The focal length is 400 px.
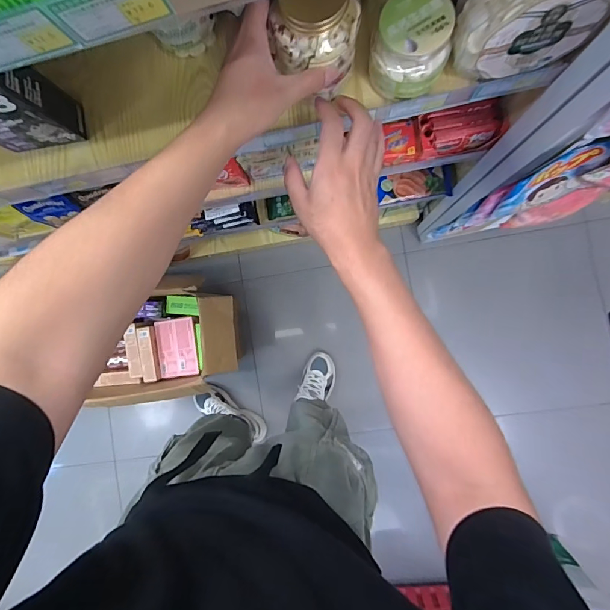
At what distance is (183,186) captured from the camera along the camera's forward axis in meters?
0.32

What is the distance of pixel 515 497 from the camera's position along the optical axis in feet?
1.10

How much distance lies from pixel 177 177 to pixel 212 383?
124.8 cm

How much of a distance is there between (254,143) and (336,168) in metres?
0.15

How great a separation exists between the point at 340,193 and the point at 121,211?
8.27 inches

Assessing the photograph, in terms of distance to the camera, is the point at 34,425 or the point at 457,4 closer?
the point at 34,425

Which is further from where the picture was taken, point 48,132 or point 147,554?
point 48,132

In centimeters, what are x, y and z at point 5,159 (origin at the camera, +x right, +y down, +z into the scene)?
(-41.5, -20.2, 52.2)

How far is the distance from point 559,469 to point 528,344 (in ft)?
1.66

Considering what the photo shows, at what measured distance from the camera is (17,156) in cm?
52.1

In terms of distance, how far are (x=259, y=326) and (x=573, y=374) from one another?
4.001 ft

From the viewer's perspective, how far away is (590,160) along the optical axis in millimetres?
559

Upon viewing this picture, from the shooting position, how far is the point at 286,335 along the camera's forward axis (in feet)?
4.89

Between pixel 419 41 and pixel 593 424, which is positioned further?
pixel 593 424

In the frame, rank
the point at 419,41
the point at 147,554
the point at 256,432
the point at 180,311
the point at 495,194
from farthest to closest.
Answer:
the point at 256,432, the point at 180,311, the point at 495,194, the point at 419,41, the point at 147,554

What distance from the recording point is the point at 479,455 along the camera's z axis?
345 millimetres

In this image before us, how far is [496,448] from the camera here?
35.4 cm

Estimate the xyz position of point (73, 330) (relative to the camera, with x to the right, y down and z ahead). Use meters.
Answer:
(-0.157, 0.017, 0.264)

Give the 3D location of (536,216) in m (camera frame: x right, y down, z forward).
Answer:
(0.467, -0.182, 0.821)

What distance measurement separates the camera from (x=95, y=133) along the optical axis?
506 mm

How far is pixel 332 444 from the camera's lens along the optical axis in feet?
2.35

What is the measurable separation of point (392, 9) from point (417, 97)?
9.8cm

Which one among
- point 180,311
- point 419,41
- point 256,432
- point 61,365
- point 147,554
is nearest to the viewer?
point 61,365
